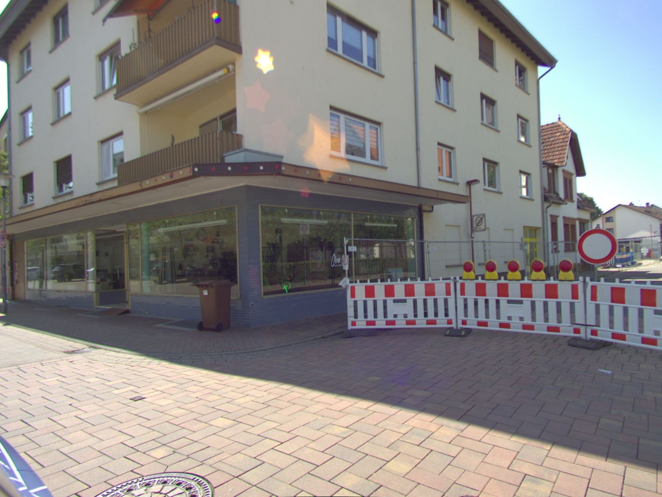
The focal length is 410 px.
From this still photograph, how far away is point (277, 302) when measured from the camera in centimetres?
968

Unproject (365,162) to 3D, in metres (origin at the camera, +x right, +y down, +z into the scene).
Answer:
(1.05, -2.53, 12.42)

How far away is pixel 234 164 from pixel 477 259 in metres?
12.4

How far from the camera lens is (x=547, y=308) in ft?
37.2

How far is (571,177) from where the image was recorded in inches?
1083

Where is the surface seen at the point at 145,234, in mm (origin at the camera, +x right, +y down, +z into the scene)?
(-5487, -411, 12224)

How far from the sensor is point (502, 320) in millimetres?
9715

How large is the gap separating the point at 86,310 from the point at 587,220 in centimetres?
3150

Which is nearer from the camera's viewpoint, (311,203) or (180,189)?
(180,189)

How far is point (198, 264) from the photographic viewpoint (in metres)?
16.8

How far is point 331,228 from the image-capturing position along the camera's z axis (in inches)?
635

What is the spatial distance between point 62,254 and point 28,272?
1582 mm

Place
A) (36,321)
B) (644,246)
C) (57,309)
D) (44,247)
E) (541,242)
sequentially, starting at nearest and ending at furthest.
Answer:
(36,321) → (57,309) → (44,247) → (541,242) → (644,246)

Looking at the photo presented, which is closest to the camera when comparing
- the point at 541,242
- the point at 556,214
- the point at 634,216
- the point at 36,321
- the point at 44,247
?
the point at 36,321

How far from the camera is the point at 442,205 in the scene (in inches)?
605

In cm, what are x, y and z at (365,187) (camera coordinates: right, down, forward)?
(84, -143, 998)

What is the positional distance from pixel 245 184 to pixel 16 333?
697 centimetres

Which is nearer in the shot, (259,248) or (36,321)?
(259,248)

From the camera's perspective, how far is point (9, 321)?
40.5ft

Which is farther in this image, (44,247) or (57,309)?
(44,247)

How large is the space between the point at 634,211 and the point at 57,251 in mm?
88858

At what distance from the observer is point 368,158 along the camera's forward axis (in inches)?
493

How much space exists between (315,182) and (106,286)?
1119 cm
